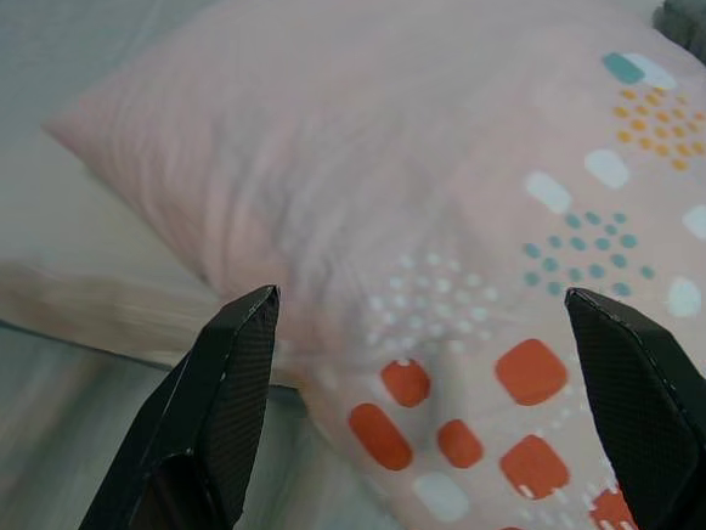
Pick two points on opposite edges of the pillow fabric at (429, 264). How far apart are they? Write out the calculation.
Physical size ≈ 28.4 cm
Edges: (297, 383), (674, 46)
Apparent size = √((674 - 297)² + (383 - 46)²) = 506 px
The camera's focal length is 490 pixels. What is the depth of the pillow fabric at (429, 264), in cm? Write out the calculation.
Depth = focal length × physical size / apparent size = 490 × 28.4 / 506 = 27.5 cm
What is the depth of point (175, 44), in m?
0.31
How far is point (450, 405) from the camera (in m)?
0.22
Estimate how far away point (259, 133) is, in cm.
27.2
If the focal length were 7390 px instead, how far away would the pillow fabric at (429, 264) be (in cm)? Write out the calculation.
Depth = focal length × physical size / apparent size = 7390 × 28.4 / 506 = 414.8 cm
